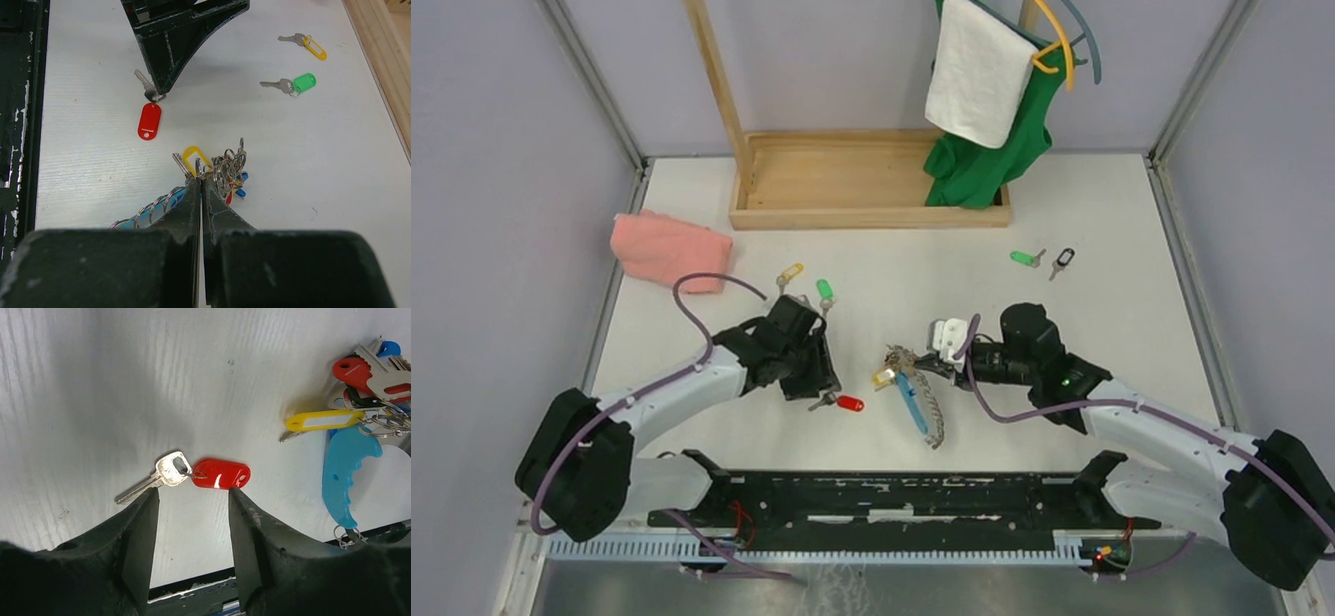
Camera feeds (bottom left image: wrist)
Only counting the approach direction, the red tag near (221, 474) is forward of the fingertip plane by 29 millimeters.
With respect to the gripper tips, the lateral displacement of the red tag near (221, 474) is 20 millimeters to the right.
